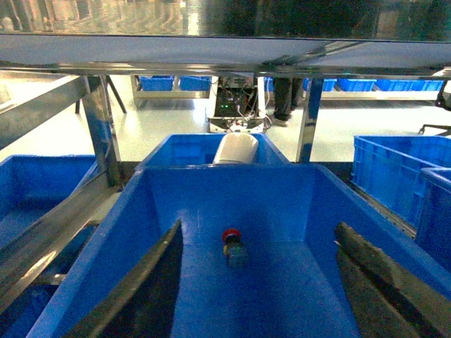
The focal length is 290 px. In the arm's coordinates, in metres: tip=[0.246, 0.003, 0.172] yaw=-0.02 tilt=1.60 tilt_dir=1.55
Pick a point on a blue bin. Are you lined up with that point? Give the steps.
Blue bin: at (311, 297)
Where the gripper would land if it went straight down: below the picture
Gap right in the picture ≈ 0.121 m
Gap up in the picture ≈ 0.233 m
Picture right, in the arm's axes = (cos(yaw), sin(yaw)) = (cos(-0.02), sin(-0.02)) = (1.000, -0.020)
Picture up, in the arm's axes = (-sin(yaw), cos(yaw)) = (0.020, 1.000)
Move = gap right × picture right + gap up × picture up = 0.121 × (1.000, -0.020) + 0.233 × (0.020, 1.000) = (0.126, 0.231) m
New position = tip + move = (0.246, 0.003) + (0.126, 0.231) = (0.372, 0.234) m
Length of the move = √(0.126² + 0.231²) = 0.263 m
Lined up (within 0.02 m)? 0.263 ≥ 0.02, so no
